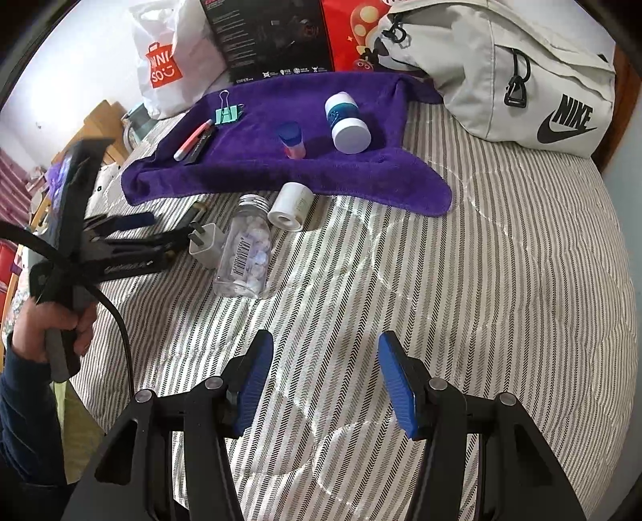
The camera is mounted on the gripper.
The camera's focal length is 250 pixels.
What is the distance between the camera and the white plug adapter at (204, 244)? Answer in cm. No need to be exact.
Somewhere near 18 cm.
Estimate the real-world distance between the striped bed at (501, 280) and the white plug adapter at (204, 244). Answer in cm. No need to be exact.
Roughly 24 cm in a straight line.
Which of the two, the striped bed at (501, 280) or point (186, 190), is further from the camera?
I think point (186, 190).
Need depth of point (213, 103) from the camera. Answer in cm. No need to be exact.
Roughly 32 cm.
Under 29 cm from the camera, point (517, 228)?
yes
